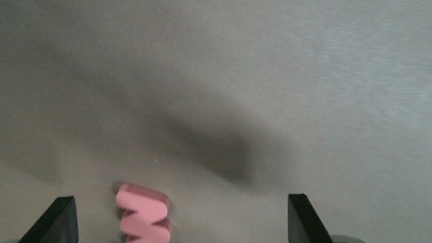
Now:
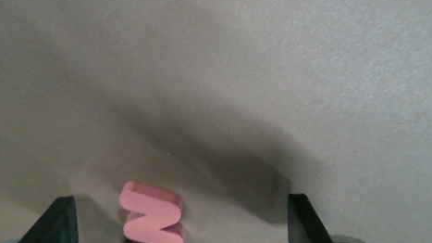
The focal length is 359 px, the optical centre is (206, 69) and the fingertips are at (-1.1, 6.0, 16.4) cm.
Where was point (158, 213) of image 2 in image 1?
[148, 210]
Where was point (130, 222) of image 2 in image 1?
[125, 218]
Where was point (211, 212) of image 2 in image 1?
[195, 208]
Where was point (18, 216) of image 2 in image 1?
[21, 214]
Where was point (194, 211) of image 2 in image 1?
[180, 208]
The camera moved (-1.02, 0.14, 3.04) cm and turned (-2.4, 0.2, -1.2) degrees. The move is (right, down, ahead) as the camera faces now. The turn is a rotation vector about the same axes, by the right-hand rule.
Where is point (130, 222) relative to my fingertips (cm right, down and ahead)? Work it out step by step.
Same point in image 1: (125, 218)
Lens distortion: small
Without the rotation = (125, 218) rotated by (2.4, -0.2, 1.2) degrees = (122, 199)
Shift in y = 199 − 222 = -23 px
Pixels from centre = 199 − 69 = 130 px
Depth = (focal length × move down − pixels from centre × move ahead) / shift = (359 × 0.14 − 130 × 3.04) / (-23) = (50.26 − 395.2) / (-23) = -344.94 / (-23) = 15.0 cm
Right of the camera = (x − centre x) × depth / focal length = (130 − 206) × 15.0 / 359 = -3.2 cm
Down from the camera = (y − centre y) × depth / focal length = (222 − 69) × 15.0 / 359 = 6.4 cm
From the fingertips = (right, down, depth) − fingertips = (-3.2, 6.4, 15.0) − (-1.1, 6.0, 16.4) = (-2.1, 0.4, -1.4) cm
Would the fingertips close on that exact spot? maybe
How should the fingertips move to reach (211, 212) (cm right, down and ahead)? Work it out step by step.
Same point in image 1: (195, 208)
Lens distortion: small
Without the rotation = (195, 208) rotated by (2.4, -0.2, 1.2) degrees = (191, 191)
Shift in y = 191 − 212 = -21 px
Pixels from centre = 191 − 69 = 122 px
Depth = (focal length × move down − pixels from centre × move ahead) / shift = (359 × 0.14 − 122 × 3.04) / (-21) = (50.26 − 370.88) / (-21) = -320.62 / (-21) = 15.3 cm
Right of the camera = (x − centre x) × depth / focal length = (211 − 206) × 15.3 / 359 = 0.2 cm
Down from the camera = (y − centre y) × depth / focal length = (212 − 69) × 15.3 / 359 = 6.1 cm
From the fingertips = (right, down, depth) − fingertips = (0.2, 6.1, 15.3) − (-1.1, 6.0, 16.4) = (1.3, 0.1, -1.1) cm
Would the fingertips close on that exact spot? yes
